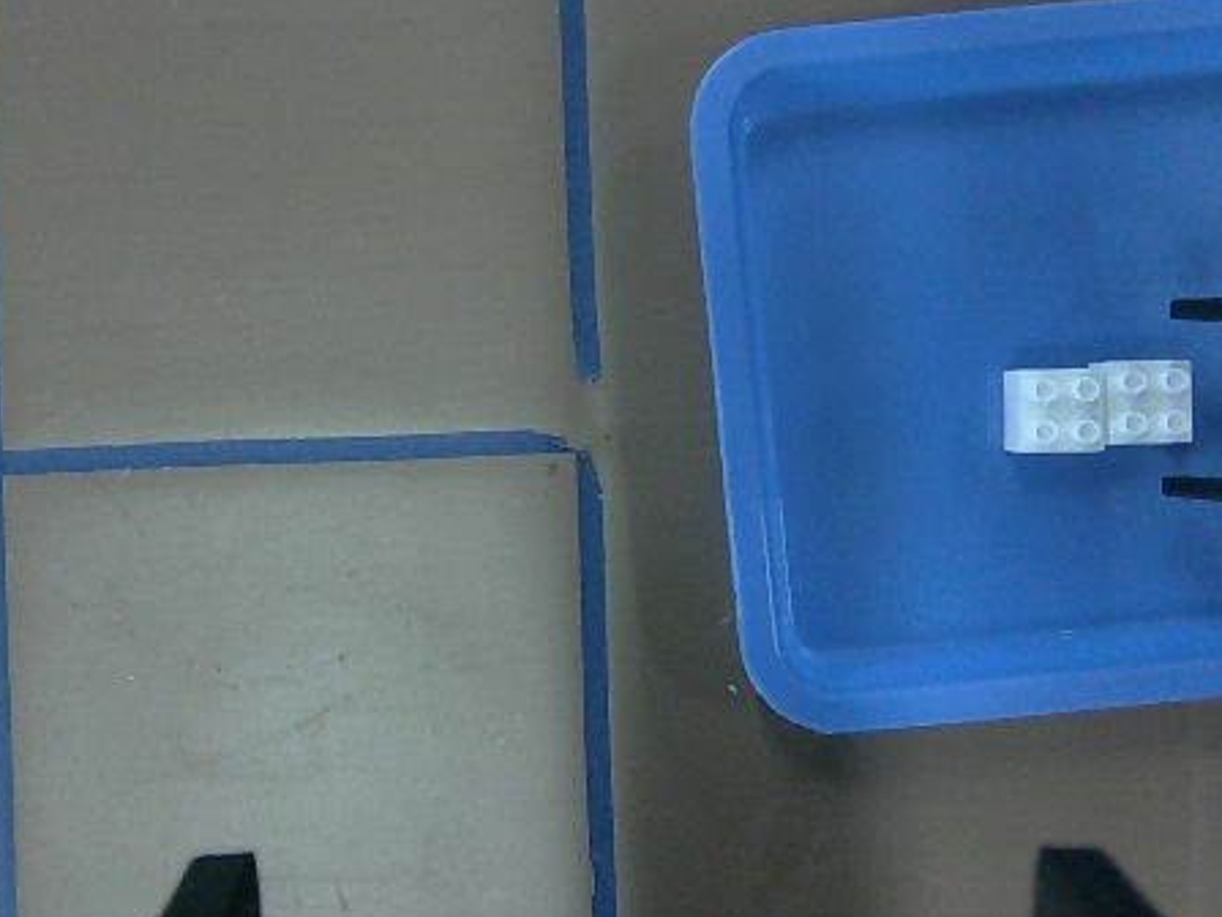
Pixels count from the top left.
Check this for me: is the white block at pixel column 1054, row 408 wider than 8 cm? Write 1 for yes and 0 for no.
0
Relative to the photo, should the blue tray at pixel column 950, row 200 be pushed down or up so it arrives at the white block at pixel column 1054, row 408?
down
